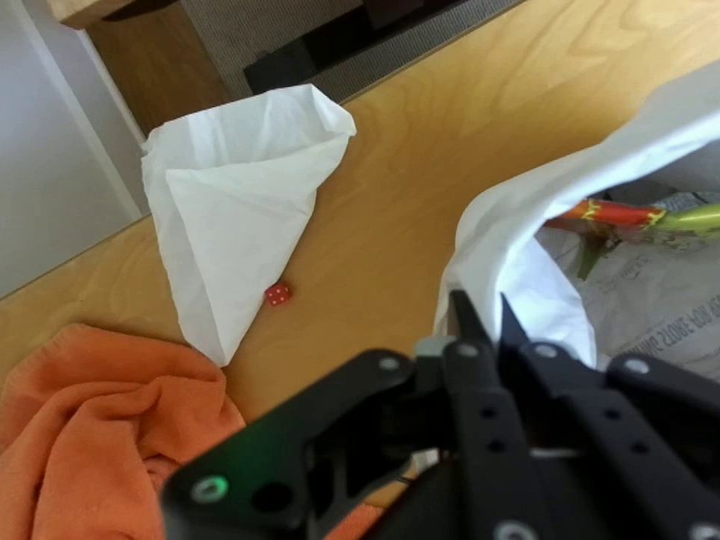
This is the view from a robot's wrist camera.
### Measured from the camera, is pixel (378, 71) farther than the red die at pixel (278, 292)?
yes

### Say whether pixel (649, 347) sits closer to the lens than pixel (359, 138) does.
yes

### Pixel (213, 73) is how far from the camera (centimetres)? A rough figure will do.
119

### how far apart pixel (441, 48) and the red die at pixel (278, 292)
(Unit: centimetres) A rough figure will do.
23

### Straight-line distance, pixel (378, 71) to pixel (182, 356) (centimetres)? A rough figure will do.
80

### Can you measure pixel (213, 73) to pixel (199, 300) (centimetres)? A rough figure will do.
87

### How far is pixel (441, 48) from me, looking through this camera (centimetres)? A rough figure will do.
42

